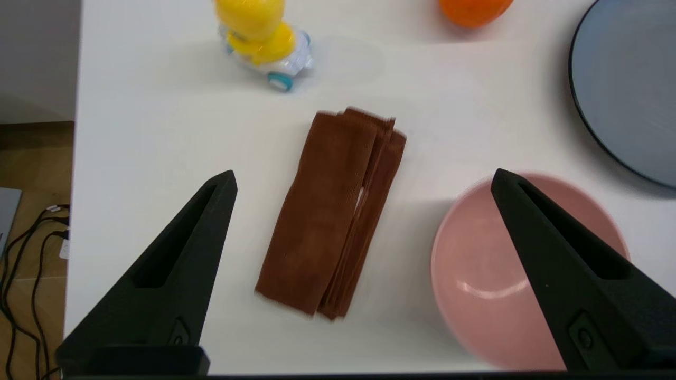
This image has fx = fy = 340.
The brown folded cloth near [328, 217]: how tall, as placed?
0.048 m
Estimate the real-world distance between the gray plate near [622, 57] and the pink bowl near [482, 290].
0.274 m
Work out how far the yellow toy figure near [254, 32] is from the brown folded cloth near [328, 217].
0.161 m
